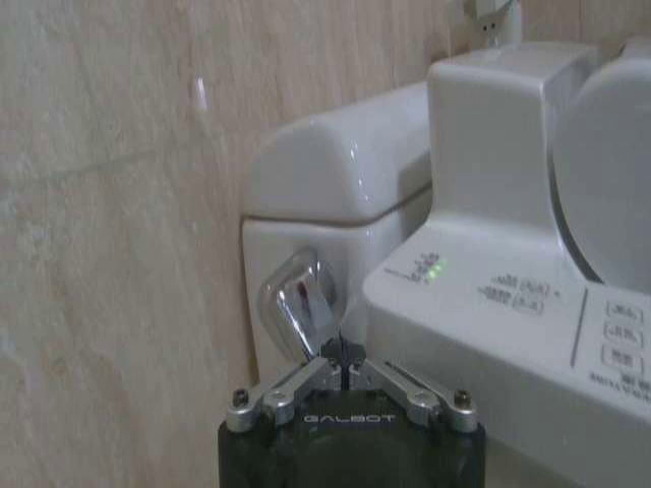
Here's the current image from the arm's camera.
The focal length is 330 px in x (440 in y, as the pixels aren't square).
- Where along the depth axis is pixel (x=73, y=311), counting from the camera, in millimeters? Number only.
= 247
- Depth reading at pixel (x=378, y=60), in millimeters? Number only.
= 565
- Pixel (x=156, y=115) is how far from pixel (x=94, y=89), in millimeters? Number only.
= 47
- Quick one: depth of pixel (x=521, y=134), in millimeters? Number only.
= 184
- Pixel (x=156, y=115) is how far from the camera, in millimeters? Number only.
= 292
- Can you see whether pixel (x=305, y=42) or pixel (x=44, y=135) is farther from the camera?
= pixel (x=305, y=42)
